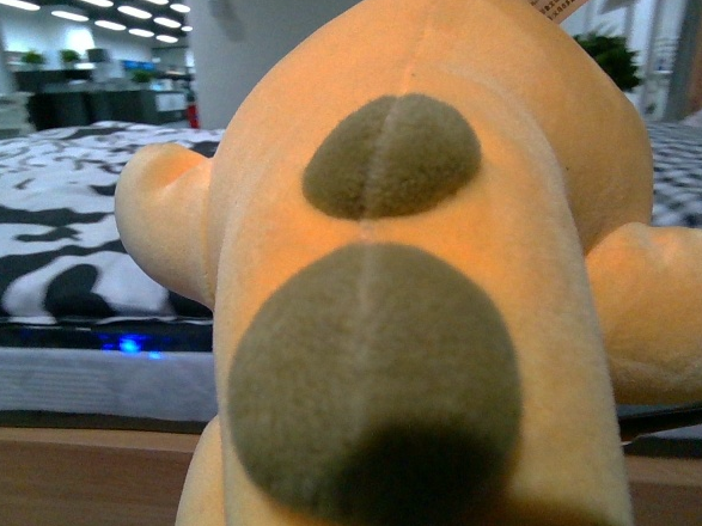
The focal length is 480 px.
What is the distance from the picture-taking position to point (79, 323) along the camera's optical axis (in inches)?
12.69

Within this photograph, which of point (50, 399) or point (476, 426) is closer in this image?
point (476, 426)

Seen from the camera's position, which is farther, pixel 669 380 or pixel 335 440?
pixel 669 380

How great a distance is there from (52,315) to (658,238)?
35.6cm

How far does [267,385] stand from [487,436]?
0.035 meters

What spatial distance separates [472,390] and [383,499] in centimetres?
2.1

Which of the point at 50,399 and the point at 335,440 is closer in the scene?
the point at 335,440

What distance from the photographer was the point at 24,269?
348mm

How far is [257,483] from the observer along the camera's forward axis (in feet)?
0.248

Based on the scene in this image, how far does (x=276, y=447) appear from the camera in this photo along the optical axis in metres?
0.073

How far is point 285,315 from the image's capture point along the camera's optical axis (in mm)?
82

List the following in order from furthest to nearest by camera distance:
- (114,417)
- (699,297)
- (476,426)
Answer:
(114,417) → (699,297) → (476,426)

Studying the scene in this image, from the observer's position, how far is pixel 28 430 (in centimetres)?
33.0

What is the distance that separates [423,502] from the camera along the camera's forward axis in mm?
69

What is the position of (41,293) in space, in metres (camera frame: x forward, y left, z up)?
(0.329, 0.216, -0.021)

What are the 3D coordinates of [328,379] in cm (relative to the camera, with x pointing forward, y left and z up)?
(7.2, 0.3, -1.8)

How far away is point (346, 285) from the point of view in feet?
0.258

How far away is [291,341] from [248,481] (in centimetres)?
2.4

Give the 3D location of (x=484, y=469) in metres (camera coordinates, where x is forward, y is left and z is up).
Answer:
(0.068, -0.019, -0.030)

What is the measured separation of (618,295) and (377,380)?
0.211 feet

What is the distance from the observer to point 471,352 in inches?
2.82

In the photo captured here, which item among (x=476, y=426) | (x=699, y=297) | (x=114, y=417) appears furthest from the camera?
(x=114, y=417)
